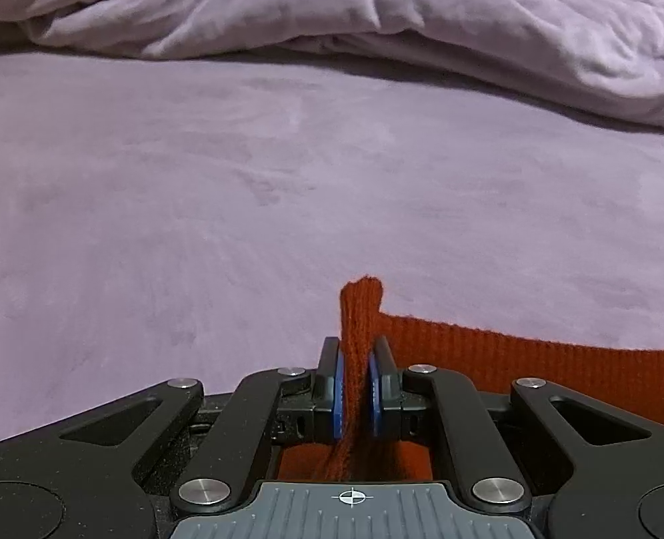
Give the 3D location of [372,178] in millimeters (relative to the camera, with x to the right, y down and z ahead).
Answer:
(37, -83, 448)

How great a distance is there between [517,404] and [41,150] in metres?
0.508

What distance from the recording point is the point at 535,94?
0.618 metres

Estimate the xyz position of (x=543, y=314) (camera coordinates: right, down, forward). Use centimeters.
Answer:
(15.2, 3.5, 33.8)

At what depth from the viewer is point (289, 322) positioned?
32.0cm

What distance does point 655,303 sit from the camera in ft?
1.147

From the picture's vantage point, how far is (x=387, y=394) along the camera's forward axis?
0.357 feet

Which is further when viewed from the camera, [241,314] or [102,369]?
[241,314]

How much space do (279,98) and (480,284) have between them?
0.335m

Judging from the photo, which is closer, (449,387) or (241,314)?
(449,387)

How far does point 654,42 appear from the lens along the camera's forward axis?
0.605 metres

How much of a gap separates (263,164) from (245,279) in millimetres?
149

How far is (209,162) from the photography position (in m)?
0.447

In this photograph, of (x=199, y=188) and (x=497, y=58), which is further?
(x=497, y=58)

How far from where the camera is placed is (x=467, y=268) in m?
0.369

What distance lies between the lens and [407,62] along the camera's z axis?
643 mm

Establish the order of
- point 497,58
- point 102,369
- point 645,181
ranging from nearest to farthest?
point 102,369 < point 645,181 < point 497,58

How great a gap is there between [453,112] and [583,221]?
0.219m

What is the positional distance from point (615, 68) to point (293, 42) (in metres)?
0.459

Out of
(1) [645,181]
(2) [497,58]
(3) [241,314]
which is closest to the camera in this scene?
(3) [241,314]

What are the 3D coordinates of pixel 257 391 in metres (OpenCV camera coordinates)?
(-0.015, 0.025, 0.097)

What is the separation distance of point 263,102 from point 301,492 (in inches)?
20.95

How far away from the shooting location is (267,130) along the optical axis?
1.631ft
